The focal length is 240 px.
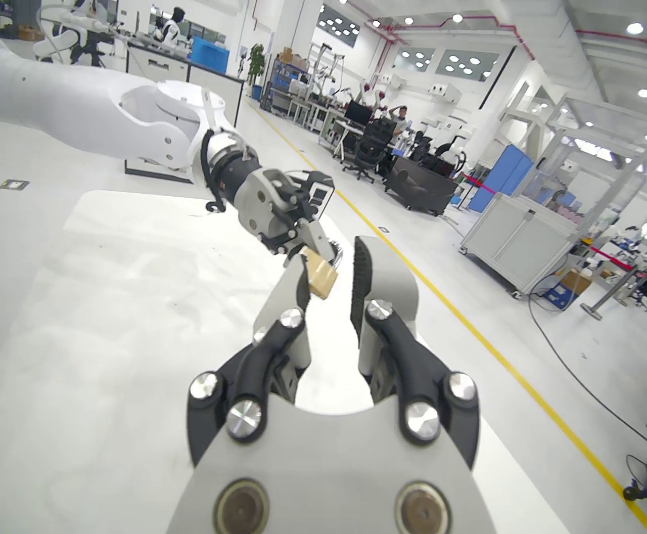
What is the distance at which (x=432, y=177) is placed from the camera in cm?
408.7

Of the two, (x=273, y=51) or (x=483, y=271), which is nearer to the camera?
(x=483, y=271)

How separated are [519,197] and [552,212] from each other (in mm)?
403

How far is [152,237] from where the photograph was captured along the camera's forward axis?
45.0 centimetres

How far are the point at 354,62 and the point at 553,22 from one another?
4690 millimetres

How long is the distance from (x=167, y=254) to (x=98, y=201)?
0.236 meters

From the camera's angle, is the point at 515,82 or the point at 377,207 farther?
the point at 515,82

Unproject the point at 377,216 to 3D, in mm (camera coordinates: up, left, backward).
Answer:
(539, -707, -3352)

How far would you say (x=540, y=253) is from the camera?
248.1cm

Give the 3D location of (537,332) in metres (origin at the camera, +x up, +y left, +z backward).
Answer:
(-0.737, -1.982, -2.177)

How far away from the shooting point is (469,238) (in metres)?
3.174

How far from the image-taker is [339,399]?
319 mm

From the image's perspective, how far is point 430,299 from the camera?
203.4cm

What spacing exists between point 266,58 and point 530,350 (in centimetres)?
764.0

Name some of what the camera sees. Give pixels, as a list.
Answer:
- padlock [321,276]

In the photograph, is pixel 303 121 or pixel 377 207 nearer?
pixel 377 207

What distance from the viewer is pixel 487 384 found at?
4.693 feet

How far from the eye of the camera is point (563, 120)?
8.096ft
